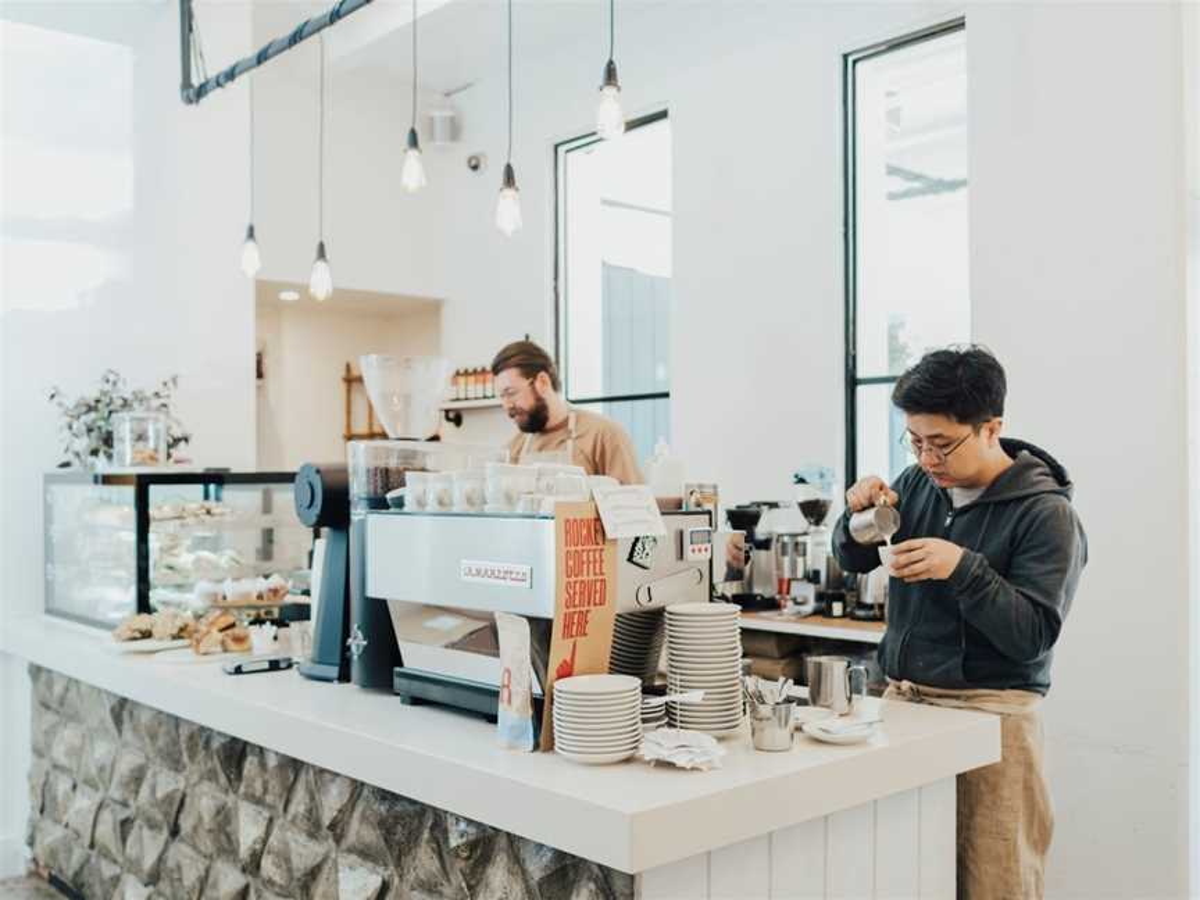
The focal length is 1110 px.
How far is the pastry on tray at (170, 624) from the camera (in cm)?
330.7
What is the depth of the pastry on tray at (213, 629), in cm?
318.3
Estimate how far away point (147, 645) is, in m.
3.227
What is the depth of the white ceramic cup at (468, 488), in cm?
225.2
